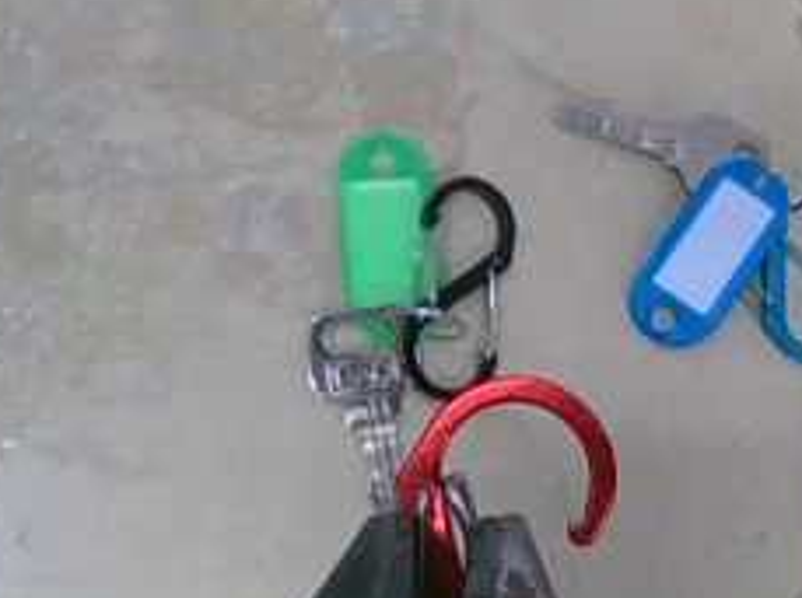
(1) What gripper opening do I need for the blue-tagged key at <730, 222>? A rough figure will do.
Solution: 0.02 m
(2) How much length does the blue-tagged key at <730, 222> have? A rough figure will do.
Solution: 0.05 m
